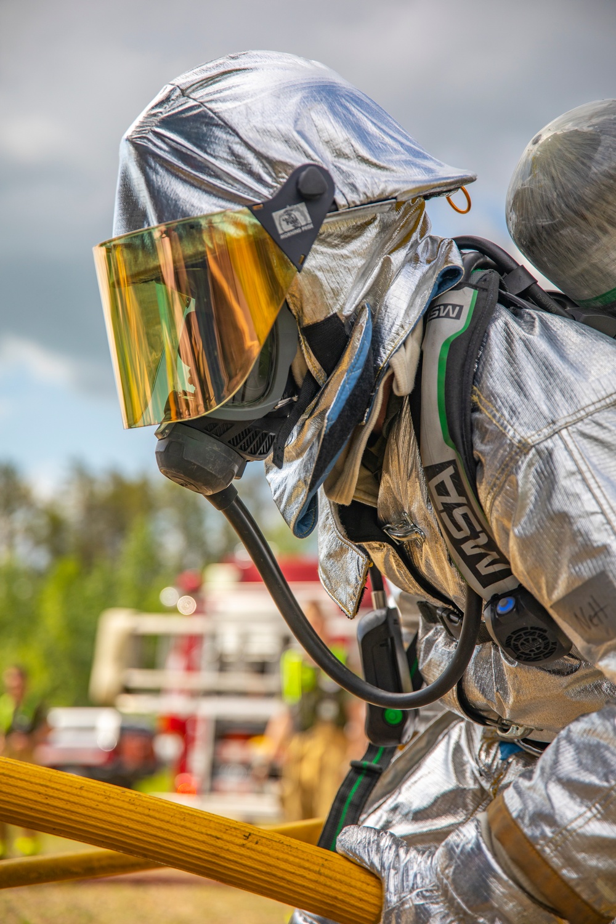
The camera sees the silver aluminized hood at a depth of 1.191 m.
Between the msa shoulder strap @ (x=459, y=472) and the black breathing hose @ (x=310, y=635), the greater distance from the camera belongs to the black breathing hose.
From the lens, the point at (x=592, y=567) is about 1.012 m away.
Relative to the camera, the point at (x=485, y=477) sits at a depth of 1.077 m.
In the depth comparison of the point at (x=533, y=374) and the point at (x=504, y=701), the closer one is the point at (x=533, y=374).
The distance of the black breathing hose @ (x=310, y=635) from the silver aluminized hood @ (x=353, y=244) is about 0.414 m.
